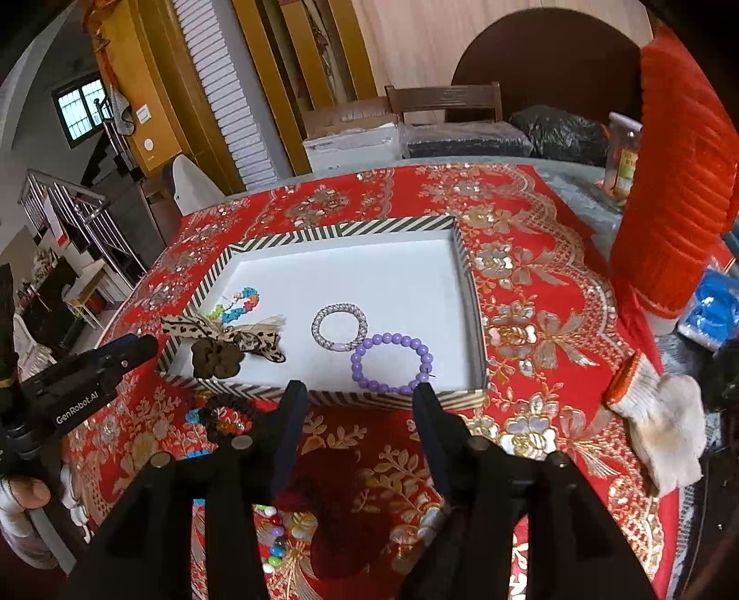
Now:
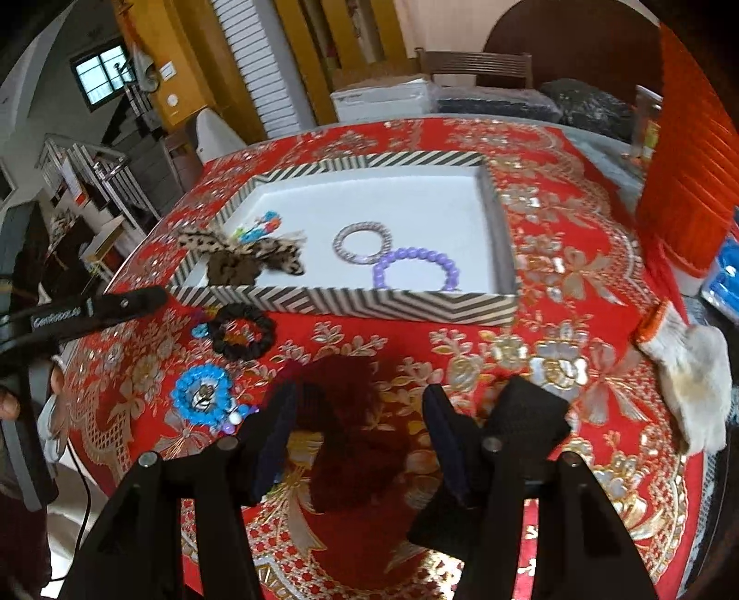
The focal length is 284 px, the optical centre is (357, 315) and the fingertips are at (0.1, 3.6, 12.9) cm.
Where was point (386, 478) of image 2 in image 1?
[375, 551]
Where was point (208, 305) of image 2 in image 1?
[198, 391]
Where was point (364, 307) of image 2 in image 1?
[344, 403]
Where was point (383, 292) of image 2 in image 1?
[361, 394]
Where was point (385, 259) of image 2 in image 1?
[362, 346]
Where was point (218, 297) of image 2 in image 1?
[206, 386]
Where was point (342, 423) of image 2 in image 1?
[334, 508]
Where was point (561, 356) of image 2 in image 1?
[531, 430]
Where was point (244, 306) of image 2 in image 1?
[232, 398]
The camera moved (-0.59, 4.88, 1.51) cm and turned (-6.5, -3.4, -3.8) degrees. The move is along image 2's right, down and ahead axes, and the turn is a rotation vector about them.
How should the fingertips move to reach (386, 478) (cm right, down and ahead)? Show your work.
Same point in image 1: (375, 551)
Lens distortion: too large to triangulate
Depth ≈ 14.7 cm
Right of the camera ≈ 1.8 cm
Down from the camera ≈ 9.6 cm
Offset = (right, down, depth) − fingertips = (1.8, 9.6, 14.7) − (0.1, 3.6, 12.9) = (1.7, 6.0, 1.8) cm
If I closed now, would that point be between the fingertips? no
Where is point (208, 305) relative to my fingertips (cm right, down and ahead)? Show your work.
Same point in image 1: (198, 391)
Lens distortion: too large to triangulate
Depth ≈ 26.2 cm
Right of the camera ≈ -15.2 cm
Down from the camera ≈ -1.0 cm
Offset = (right, down, depth) − fingertips = (-15.2, -1.0, 26.2) − (0.1, 3.6, 12.9) = (-15.3, -4.6, 13.3) cm
If I closed now, would that point be between the fingertips? no
